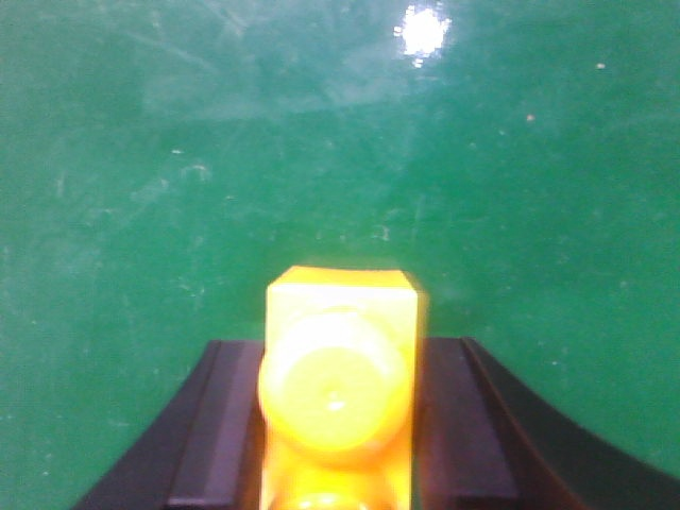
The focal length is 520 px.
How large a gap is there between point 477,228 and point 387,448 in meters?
0.075

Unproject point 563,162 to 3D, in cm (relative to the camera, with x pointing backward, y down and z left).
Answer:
(-15.3, -2.2, -6.5)

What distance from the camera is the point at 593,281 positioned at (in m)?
0.153

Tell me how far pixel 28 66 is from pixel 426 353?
14.6cm

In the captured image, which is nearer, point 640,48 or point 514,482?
point 514,482

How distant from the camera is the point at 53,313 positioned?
0.163 meters

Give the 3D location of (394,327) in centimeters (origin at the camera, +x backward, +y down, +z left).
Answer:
(-10.6, 1.8, -1.1)

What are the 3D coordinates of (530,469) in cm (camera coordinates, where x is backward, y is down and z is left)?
(-7.2, 3.2, -2.6)

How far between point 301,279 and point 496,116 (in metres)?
0.079

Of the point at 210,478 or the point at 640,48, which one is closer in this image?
the point at 210,478

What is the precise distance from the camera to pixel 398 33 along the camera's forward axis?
16.0 cm

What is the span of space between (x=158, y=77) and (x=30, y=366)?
9.8cm

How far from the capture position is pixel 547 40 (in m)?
0.155

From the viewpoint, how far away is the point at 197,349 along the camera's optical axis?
0.162 meters

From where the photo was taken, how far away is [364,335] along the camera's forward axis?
9.4 cm

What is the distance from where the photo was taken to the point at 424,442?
0.093 metres

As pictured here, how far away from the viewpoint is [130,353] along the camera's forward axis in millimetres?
163

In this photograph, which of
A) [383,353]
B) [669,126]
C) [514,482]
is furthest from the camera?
[669,126]

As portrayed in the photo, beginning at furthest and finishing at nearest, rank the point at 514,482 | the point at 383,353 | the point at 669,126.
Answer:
1. the point at 669,126
2. the point at 383,353
3. the point at 514,482

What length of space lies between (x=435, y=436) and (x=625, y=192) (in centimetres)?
10.2

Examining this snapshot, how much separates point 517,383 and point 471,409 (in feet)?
0.042

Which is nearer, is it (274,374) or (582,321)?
(274,374)

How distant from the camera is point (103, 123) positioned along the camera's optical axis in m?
0.158
